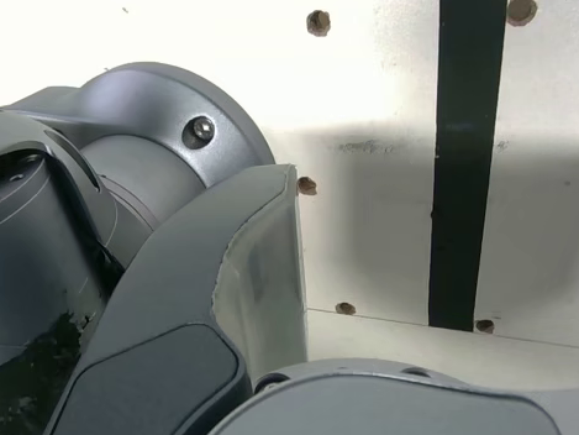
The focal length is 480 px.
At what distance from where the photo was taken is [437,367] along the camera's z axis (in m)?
0.244

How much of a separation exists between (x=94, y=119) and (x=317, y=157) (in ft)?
0.296

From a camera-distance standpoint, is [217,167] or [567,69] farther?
[217,167]

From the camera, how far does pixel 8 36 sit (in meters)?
0.211

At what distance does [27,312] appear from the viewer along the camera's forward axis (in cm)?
12.2

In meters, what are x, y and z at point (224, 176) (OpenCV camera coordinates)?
(-0.026, -0.017, 0.194)

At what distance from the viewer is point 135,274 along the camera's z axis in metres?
0.087

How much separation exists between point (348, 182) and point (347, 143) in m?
0.017

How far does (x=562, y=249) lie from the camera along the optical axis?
18.7 centimetres

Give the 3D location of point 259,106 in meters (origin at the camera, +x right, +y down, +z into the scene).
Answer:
(-0.012, -0.044, 0.193)

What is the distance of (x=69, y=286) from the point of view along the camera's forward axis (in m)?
0.131

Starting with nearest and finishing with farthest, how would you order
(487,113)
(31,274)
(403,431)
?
(403,431) < (31,274) < (487,113)

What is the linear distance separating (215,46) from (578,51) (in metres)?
0.124

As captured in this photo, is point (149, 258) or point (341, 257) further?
point (341, 257)

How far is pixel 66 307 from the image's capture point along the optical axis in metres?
0.131

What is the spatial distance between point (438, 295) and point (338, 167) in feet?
0.250

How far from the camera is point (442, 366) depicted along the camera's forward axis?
243mm

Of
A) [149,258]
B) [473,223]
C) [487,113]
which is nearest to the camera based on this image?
[149,258]

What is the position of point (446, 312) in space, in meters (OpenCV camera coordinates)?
(0.072, 0.044, 0.222)

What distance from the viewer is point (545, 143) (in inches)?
6.57

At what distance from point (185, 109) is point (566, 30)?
5.24 inches

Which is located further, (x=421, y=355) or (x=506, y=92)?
(x=421, y=355)

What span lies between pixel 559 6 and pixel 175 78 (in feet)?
0.440
